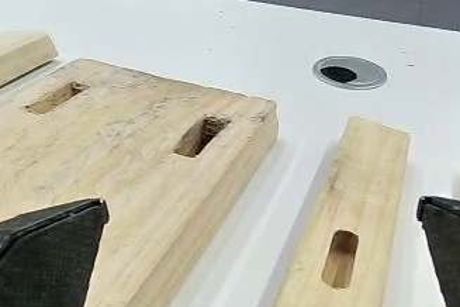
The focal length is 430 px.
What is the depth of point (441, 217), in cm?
8.9
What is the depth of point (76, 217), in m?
0.086
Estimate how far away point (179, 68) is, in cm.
33.9
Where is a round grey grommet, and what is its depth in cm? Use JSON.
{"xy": [341, 72], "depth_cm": 34.6}
